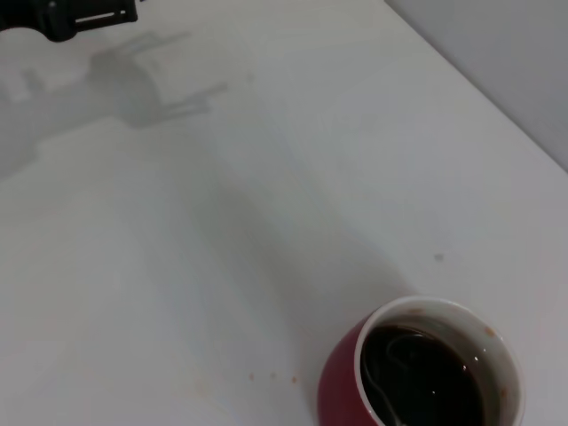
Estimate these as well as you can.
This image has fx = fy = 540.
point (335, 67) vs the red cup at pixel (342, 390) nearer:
red cup at pixel (342, 390)
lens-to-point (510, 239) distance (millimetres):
394
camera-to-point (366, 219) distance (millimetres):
388
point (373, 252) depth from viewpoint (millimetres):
374
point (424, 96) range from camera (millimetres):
465
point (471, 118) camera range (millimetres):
458
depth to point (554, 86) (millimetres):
409
